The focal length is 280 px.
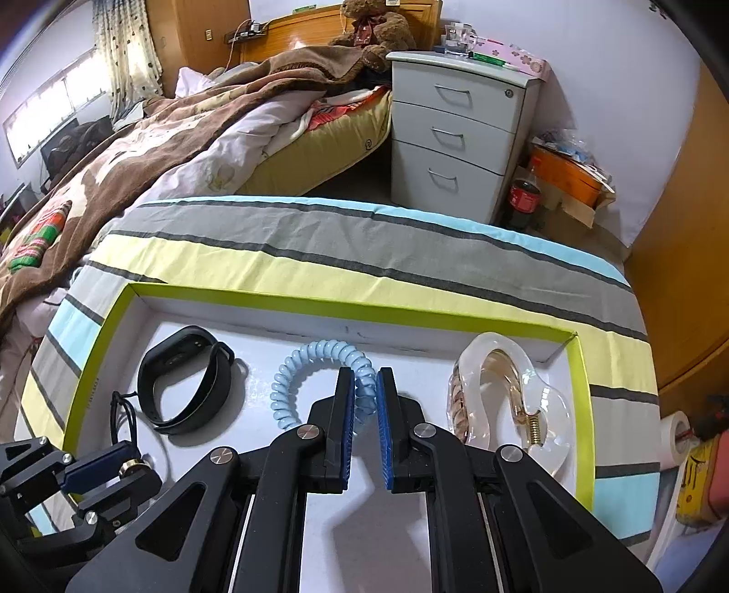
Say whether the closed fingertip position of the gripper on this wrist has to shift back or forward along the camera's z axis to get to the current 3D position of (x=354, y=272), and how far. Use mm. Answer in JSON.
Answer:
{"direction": "forward", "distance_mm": 50}

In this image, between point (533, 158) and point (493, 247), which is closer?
point (493, 247)

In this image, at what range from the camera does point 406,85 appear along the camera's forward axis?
61.6cm

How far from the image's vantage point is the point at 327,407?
93mm

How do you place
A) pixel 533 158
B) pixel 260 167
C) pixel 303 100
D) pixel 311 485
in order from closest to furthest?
pixel 311 485 < pixel 260 167 < pixel 303 100 < pixel 533 158

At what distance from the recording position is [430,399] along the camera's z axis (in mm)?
130

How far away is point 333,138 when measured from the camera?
2.182ft

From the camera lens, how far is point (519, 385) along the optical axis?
0.336 feet

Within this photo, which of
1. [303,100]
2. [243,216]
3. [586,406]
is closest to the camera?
[586,406]

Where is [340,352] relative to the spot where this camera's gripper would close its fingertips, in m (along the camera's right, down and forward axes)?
(-0.012, -0.014, 0.004)

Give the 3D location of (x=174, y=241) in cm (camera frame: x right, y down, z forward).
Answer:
(-17.2, -6.0, 21.0)

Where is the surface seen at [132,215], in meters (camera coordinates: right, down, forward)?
(-0.294, -0.115, 0.254)

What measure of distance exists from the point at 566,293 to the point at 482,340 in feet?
0.365

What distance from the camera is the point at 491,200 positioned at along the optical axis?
29.45 inches

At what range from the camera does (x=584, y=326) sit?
0.484ft

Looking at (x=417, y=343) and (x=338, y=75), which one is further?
(x=338, y=75)

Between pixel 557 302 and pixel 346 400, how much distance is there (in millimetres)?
158

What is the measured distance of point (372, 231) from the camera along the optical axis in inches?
7.83

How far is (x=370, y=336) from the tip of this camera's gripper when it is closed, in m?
0.024

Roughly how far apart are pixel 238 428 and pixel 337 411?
2.78 inches

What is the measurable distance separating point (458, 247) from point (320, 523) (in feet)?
0.612

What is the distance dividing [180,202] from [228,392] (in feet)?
0.787

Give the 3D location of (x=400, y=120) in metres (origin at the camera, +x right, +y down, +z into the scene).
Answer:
(0.117, -0.572, 0.721)

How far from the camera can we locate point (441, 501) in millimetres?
50

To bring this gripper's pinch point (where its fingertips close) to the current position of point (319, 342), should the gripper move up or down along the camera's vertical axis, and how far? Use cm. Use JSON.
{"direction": "up", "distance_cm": 1.8}

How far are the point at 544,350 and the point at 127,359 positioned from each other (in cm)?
26.0

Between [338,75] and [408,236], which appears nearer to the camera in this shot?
[408,236]
